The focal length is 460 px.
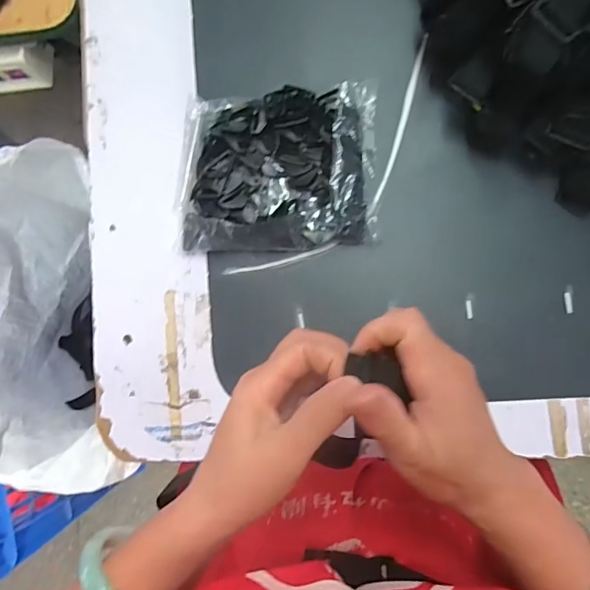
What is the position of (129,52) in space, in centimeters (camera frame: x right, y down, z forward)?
(-15.6, -22.9, 43.4)

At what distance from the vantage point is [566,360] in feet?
1.23

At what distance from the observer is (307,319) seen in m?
0.40

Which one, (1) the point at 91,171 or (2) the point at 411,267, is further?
(1) the point at 91,171

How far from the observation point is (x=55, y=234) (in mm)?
653

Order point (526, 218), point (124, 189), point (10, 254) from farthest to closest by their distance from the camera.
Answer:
point (10, 254) → point (124, 189) → point (526, 218)

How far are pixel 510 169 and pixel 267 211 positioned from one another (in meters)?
0.21

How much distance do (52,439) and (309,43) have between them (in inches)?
20.81

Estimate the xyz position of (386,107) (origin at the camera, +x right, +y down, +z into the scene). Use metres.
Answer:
(0.081, -0.166, 0.407)

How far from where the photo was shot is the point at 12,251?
1.989 feet

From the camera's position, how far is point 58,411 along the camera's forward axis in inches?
26.87

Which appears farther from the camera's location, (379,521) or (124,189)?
(124,189)

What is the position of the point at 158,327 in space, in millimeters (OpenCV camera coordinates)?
(-124, 30, 418)

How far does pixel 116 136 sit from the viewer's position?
43.3 cm

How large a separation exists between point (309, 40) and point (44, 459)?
21.00 inches

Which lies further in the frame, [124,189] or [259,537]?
[124,189]

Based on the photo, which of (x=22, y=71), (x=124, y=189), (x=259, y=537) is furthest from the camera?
(x=22, y=71)

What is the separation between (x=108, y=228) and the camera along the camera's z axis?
16.83 inches

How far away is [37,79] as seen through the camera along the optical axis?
49.6 cm

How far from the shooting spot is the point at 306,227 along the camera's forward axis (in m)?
0.39

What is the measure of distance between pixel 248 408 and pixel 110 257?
0.813 feet

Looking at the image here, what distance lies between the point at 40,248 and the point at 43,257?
1.8 centimetres

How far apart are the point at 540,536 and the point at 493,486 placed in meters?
0.04
